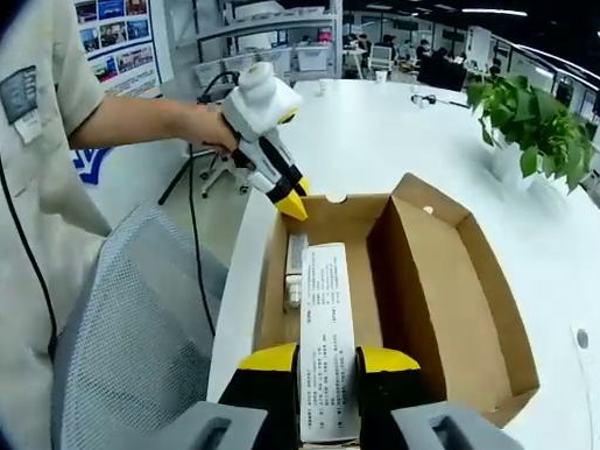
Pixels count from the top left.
**Question:** Let me know the depth of the spot at pixel (471, 271).
Options: 0.44m | 0.29m
**Answer:** 0.29m

**Question:** camera to the spot at pixel (389, 49) distance pls
Options: 2.03m | 3.70m
**Answer:** 3.70m

**Question:** The spot at pixel (463, 148) vs the spot at pixel (261, 259): is the first one farther from the camera?
Options: Yes | No
**Answer:** Yes

**Question:** In terms of distance from the camera, does the spot at pixel (319, 283) exceed the spot at pixel (169, 232)?
Options: Yes | No
**Answer:** No

